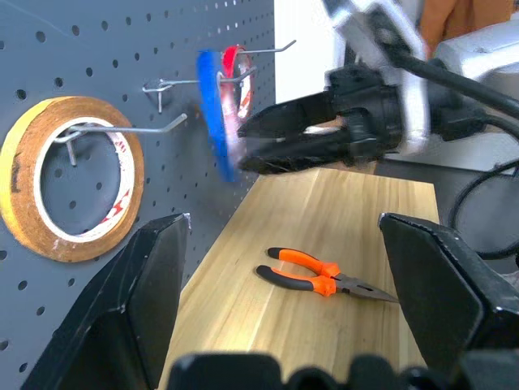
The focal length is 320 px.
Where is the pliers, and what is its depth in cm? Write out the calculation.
Position in the image: (330, 282)
Edge pixels: (324, 295), (332, 262)
Apparent span = √((332 - 324)² + (295 - 262)²) = 34 px
True span ≈ 4.1 cm
Depth = focal length · true span / apparent span = 320 · 4.1 / 34 = 38.6 cm
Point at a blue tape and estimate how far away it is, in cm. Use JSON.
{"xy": [209, 60], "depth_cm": 21.1}
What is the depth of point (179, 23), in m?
0.29
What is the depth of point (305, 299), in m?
0.35
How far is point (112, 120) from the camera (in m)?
0.22
